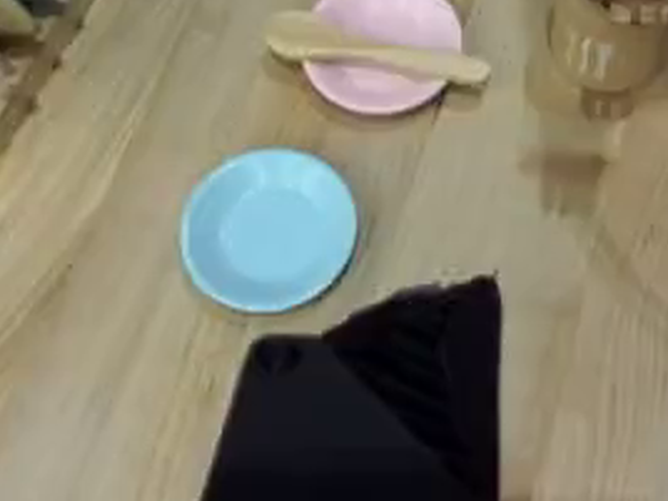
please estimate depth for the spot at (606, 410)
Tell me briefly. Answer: Estimated at 37.8 cm.
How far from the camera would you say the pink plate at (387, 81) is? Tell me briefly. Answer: The depth is 44.5 cm.
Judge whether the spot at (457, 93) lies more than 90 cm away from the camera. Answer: no
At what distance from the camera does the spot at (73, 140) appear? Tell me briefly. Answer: Close to 46.6 cm.
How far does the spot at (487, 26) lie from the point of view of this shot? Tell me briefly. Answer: About 45.6 cm from the camera.
